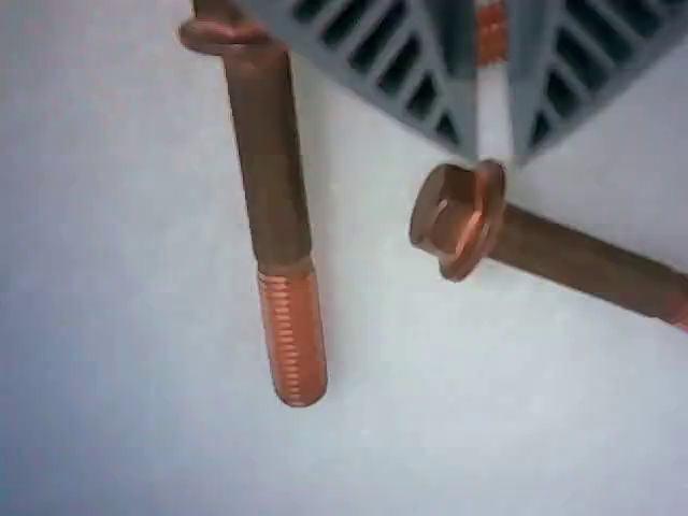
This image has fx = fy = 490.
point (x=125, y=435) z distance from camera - 160 millimetres
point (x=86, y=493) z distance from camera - 154 millimetres
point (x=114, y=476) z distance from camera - 156 millimetres
